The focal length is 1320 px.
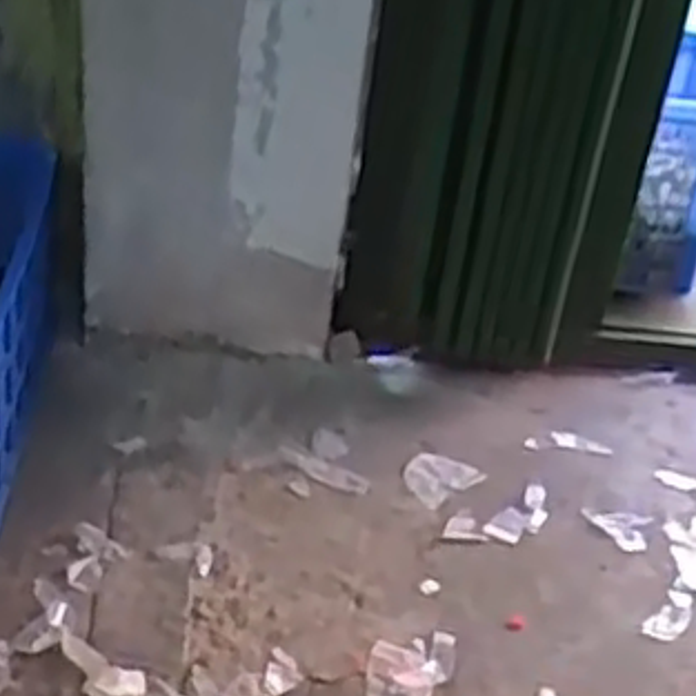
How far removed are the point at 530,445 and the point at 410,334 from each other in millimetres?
264

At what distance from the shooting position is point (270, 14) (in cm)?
174.8

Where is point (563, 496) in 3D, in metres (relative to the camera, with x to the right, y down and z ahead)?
(0.312, 0.219, 1.967)

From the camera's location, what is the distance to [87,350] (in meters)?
1.954

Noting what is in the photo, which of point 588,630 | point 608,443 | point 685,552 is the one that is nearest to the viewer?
point 588,630

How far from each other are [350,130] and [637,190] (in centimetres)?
65.6

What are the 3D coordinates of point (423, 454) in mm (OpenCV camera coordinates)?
(111, 159, 1983)

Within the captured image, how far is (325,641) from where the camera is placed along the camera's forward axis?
1.636 m

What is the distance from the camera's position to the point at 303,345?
211.3 cm

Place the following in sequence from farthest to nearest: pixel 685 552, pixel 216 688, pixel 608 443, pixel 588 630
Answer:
pixel 608 443 > pixel 685 552 > pixel 588 630 > pixel 216 688

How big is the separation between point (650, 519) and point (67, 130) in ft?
3.291

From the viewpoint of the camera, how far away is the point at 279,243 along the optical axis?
1.995m

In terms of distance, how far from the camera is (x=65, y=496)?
1783mm

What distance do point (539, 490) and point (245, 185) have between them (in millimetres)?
610

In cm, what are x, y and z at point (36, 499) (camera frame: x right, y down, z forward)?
(-42.3, 20.4, 176.6)

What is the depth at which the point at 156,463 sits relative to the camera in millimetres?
1872

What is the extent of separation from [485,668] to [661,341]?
2.837ft

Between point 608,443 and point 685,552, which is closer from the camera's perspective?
point 685,552

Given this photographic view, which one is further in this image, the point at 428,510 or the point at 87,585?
the point at 428,510

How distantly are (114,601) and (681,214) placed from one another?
1.266 meters

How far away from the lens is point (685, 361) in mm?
2307

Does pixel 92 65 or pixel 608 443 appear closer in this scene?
pixel 92 65

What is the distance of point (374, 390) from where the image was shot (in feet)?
6.953
